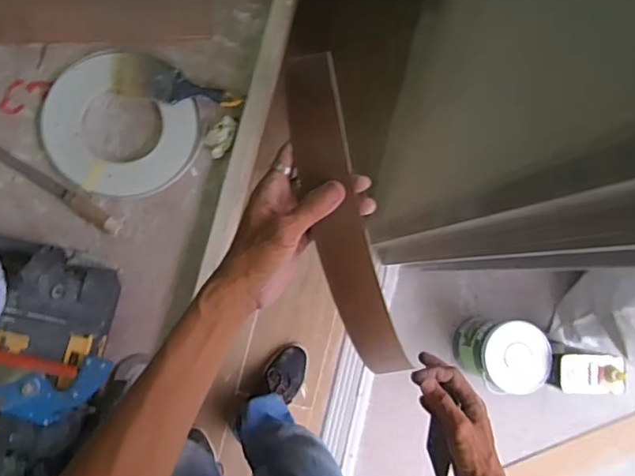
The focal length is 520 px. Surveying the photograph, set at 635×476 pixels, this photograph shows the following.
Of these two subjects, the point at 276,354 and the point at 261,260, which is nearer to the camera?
the point at 261,260

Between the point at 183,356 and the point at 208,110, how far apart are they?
696 mm

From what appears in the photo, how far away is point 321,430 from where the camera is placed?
4.489 feet

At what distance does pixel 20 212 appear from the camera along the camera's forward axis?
0.956m

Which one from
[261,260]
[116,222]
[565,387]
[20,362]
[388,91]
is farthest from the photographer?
[388,91]

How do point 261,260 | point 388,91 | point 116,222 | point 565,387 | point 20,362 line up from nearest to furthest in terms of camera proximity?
1. point 261,260
2. point 20,362
3. point 116,222
4. point 565,387
5. point 388,91

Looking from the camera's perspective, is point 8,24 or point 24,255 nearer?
point 24,255

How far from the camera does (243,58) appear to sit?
3.448ft

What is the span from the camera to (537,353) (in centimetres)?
129.5

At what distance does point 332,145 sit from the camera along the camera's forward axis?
426mm

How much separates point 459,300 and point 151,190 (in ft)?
3.044

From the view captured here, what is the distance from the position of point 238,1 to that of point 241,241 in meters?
0.796

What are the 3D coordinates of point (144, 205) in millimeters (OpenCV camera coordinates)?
(-329, -63, 985)

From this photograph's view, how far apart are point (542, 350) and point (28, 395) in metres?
1.107

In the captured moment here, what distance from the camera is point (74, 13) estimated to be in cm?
99.8

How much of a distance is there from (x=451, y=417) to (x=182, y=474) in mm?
391

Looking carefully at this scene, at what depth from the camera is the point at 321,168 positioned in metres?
0.428

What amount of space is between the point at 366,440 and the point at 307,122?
1295 mm

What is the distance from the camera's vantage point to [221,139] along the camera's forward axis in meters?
0.999

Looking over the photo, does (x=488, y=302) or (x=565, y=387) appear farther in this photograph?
(x=488, y=302)

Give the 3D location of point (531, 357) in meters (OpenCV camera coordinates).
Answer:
(0.528, 0.292, 1.300)

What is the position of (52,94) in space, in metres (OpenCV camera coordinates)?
(-0.497, -0.271, 0.964)

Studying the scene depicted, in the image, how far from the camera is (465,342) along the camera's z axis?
55.15 inches
